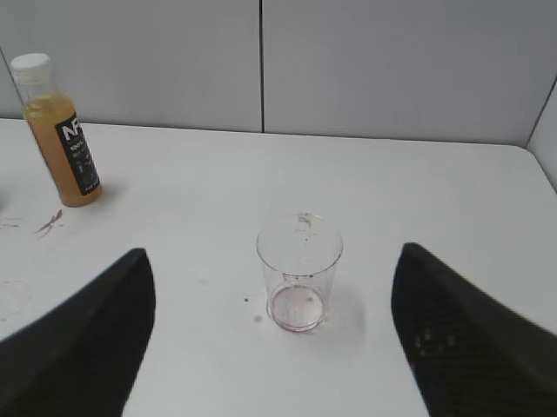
gripper has to go right for the cup? True or false? true
How far must the jaws travel forward to reach the level of the cup in centimeters? Reply in plain English. The gripper's remaining advance to be level with the cup is 24.6 cm.
